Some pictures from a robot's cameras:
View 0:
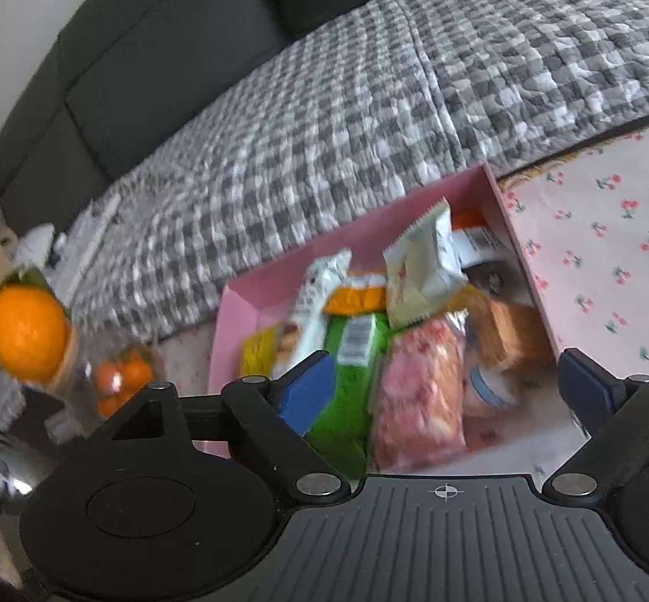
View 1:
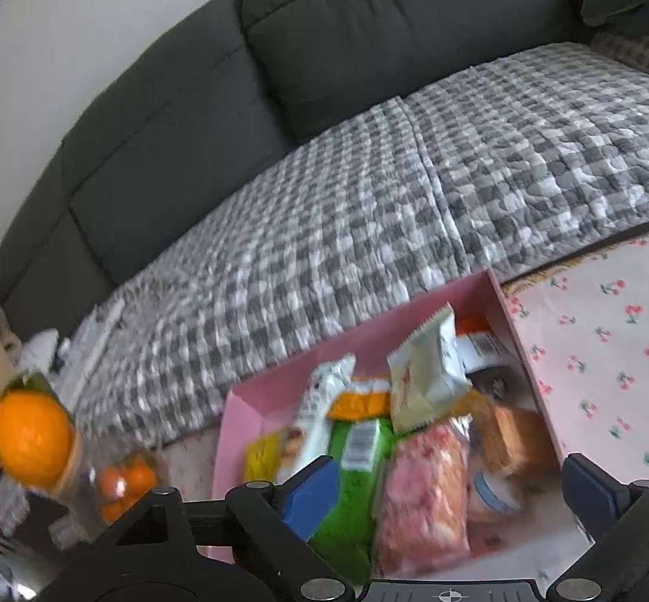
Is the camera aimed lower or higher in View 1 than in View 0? higher
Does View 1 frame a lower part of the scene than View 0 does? no
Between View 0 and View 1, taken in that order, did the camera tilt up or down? up
